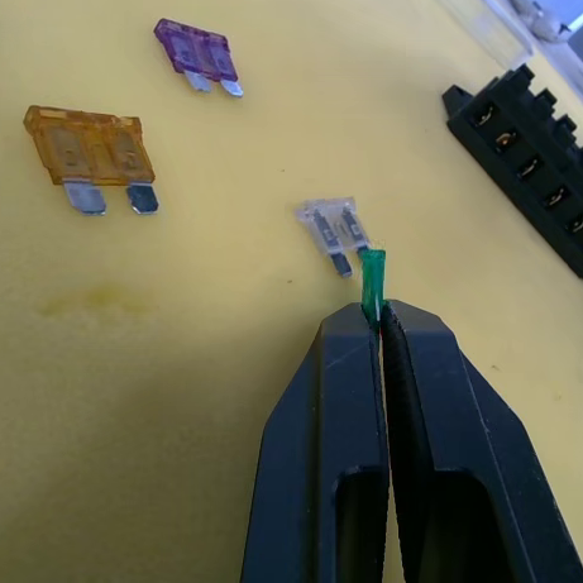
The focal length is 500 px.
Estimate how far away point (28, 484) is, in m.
0.063
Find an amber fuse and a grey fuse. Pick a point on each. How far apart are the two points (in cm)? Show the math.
Amber fuse: at (91, 152), depth ≈ 9.4 cm
Grey fuse: at (335, 229), depth ≈ 12.5 cm
Offset in the image plane ≈ 4.8 cm
Depth offset = 12.5 − 9.4 = 3.1 cm
Straight-line distance = √(offset in the image plane² + depth offset²) = √(4.8² + 3.1²) = 5.7 cm
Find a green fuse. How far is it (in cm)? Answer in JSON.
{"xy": [373, 281], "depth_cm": 10.5}
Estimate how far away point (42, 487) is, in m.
0.064
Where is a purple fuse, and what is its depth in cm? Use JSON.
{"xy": [201, 52], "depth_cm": 13.1}
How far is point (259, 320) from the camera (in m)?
0.101
